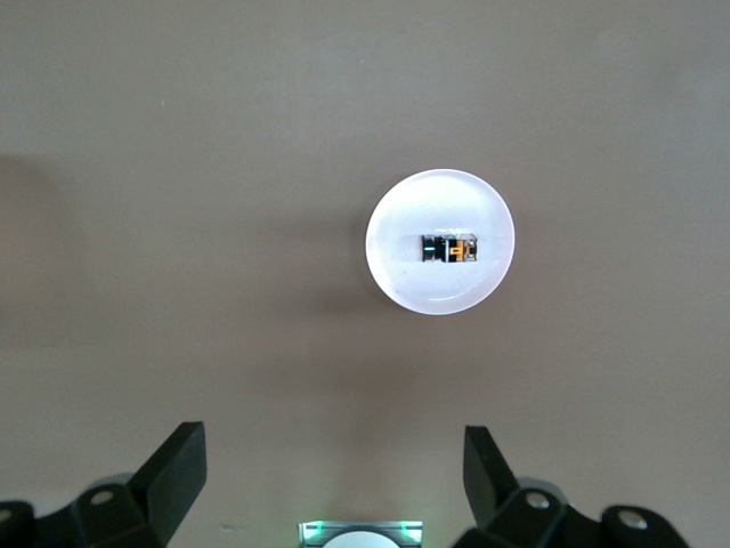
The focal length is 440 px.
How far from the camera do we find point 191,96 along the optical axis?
517mm

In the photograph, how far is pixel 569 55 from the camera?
504mm

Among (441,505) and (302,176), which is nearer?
(302,176)

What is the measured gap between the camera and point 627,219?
55.8 centimetres

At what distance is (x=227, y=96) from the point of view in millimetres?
517

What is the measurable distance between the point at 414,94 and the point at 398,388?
1.281ft

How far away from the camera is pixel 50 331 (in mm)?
603

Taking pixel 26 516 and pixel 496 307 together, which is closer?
pixel 26 516

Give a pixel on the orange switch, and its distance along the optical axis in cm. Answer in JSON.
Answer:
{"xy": [452, 248], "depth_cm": 53.2}

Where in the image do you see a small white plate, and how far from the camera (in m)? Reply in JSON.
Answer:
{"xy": [439, 204], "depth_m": 0.549}

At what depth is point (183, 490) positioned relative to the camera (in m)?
0.132

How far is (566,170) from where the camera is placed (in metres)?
0.541

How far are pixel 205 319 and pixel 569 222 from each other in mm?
495

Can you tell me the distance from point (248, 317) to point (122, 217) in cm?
20.3

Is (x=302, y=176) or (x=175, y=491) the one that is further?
(x=302, y=176)

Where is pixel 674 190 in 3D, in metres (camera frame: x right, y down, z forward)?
(0.384, -0.107, 0.547)

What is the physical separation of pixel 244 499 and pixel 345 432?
202 millimetres

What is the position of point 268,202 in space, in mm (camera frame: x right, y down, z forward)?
(-124, -92, 553)

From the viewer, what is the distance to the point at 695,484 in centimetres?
67.3
